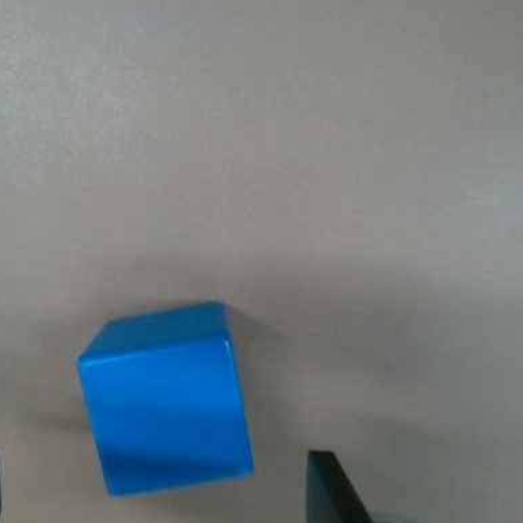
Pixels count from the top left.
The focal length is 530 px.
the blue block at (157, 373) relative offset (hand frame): 0.0 inches left, 1.1 inches up, 0.1 inches forward
